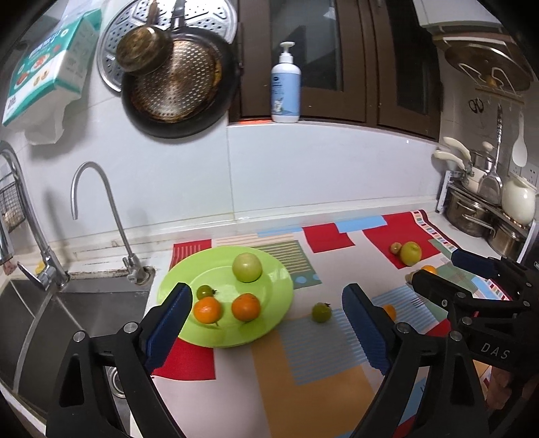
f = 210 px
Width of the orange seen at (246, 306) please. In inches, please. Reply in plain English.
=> From the image, the width of the orange seen at (246, 306) is estimated at 1.6 inches.
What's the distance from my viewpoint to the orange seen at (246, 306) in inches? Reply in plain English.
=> The distance from the camera to the orange seen at (246, 306) is 10.3 inches.
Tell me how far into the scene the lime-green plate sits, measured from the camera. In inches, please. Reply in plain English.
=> The distance from the camera to the lime-green plate is 14.8 inches.
